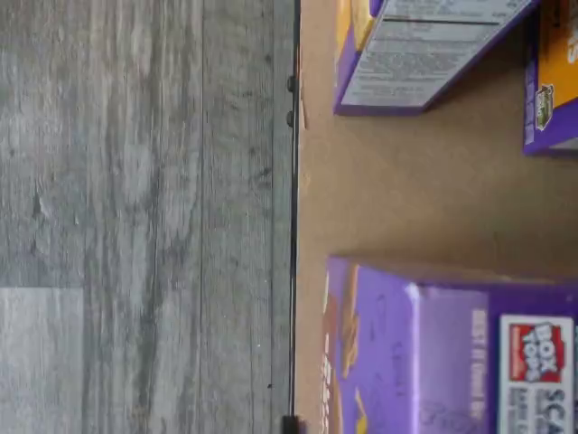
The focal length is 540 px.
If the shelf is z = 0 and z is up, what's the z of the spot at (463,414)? 20.3 centimetres
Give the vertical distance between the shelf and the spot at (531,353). 20.3 centimetres
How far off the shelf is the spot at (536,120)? 1.7 centimetres
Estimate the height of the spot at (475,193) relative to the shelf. 0.0 centimetres
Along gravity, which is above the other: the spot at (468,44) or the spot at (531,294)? the spot at (531,294)
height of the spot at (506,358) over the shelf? 20.3 centimetres
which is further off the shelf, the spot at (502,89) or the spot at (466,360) the spot at (466,360)
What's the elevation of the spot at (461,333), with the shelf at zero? 20.2 centimetres
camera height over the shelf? 29.7 centimetres
